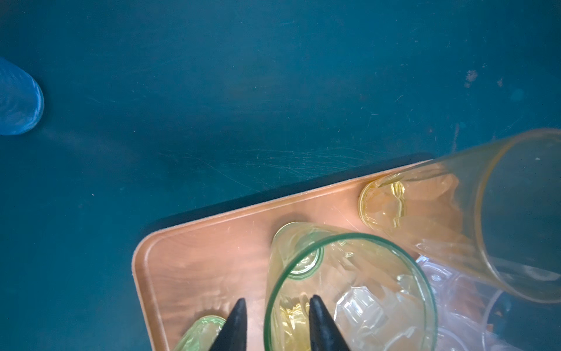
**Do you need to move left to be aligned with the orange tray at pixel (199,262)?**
Yes

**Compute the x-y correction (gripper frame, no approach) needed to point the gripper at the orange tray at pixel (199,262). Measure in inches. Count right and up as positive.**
(-3.3, -3.0)

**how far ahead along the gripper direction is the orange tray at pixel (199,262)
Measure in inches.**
4.1

